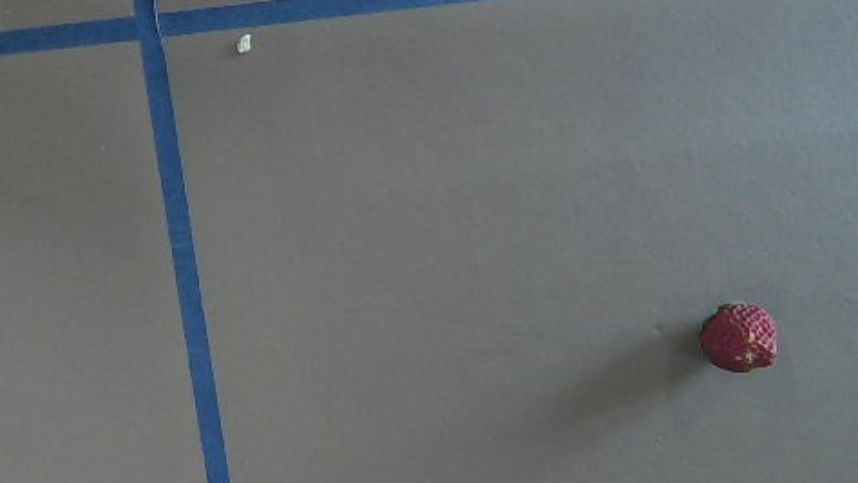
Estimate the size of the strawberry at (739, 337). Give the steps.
True size ~ 3.0 cm
Opposite edges: (739, 303), (739, 371)
Size in pixels = 371 - 303 = 68 px
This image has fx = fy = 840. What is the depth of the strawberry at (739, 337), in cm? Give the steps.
Distance from the camera = focal length * true size / size in pixels = 840 * 3.0 / 68 = 37.1 cm
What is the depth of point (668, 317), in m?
0.383
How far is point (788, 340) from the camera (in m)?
0.388
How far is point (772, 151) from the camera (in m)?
0.381
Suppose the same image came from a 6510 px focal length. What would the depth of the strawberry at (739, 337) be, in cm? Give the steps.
Distance from the camera = focal length * true size / size in pixels = 6510 * 3.0 / 68 = 287.2 cm
